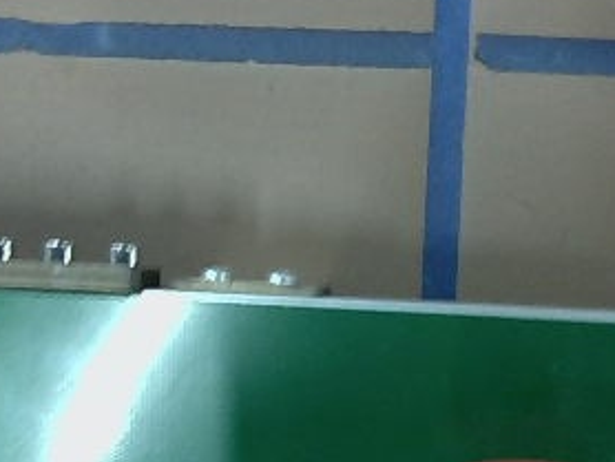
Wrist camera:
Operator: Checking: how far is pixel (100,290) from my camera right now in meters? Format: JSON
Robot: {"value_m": 0.225}
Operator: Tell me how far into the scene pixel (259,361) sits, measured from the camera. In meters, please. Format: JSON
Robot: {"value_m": 0.224}
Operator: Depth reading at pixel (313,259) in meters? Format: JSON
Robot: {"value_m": 0.294}
